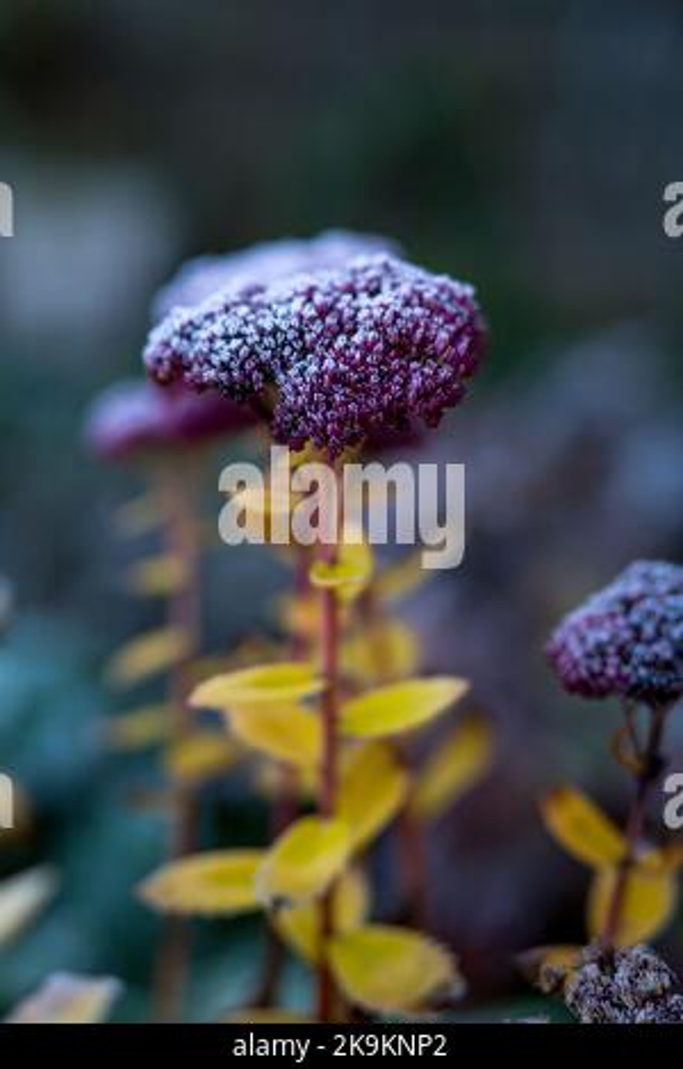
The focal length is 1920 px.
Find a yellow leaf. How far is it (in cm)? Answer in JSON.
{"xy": [258, 685], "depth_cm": 55.8}
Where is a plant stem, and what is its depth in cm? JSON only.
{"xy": [183, 724], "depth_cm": 74.5}
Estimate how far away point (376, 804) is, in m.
0.606
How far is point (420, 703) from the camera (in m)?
0.565
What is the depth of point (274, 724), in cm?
60.3
